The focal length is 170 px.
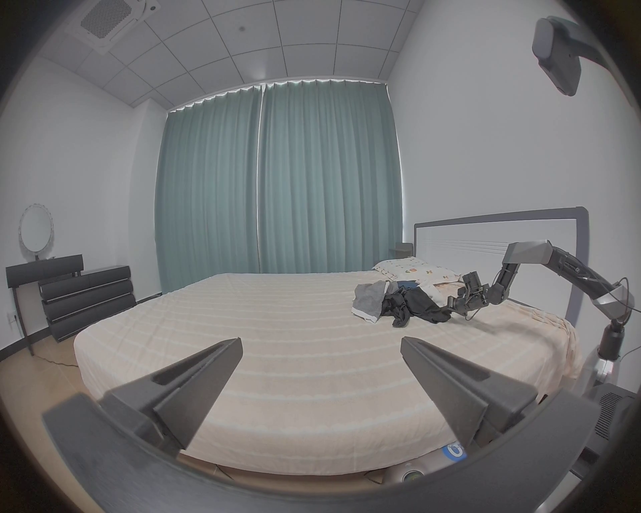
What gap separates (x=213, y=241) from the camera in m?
1.941

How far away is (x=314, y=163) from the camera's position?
1841 mm

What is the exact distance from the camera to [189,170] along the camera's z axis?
1.822m

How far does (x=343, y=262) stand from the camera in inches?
77.83

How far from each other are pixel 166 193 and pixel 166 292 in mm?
1429

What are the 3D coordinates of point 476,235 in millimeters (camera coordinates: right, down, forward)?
(950, -125, 825)

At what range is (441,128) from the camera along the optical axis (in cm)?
100.6

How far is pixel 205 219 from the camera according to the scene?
1.908m

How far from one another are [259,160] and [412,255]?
2.010 meters

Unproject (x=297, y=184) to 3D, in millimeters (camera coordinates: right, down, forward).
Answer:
(-255, -810, 1869)

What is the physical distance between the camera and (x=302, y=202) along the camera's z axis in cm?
189.3

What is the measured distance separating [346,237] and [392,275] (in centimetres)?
81.9

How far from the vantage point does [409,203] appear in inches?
67.98

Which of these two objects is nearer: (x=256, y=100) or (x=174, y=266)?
(x=256, y=100)

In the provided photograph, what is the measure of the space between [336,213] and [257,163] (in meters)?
1.106

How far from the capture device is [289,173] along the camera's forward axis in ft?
6.078

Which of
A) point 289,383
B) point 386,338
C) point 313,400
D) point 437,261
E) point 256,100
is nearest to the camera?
point 313,400

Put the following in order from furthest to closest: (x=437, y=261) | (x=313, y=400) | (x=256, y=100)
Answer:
(x=256, y=100) → (x=437, y=261) → (x=313, y=400)

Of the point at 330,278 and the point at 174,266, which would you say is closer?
the point at 330,278

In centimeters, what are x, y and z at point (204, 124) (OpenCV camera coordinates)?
(-158.3, -180.0, 174.7)

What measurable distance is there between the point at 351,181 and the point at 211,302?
1.788 m

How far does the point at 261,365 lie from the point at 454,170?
155.8 cm

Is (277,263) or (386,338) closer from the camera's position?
(386,338)
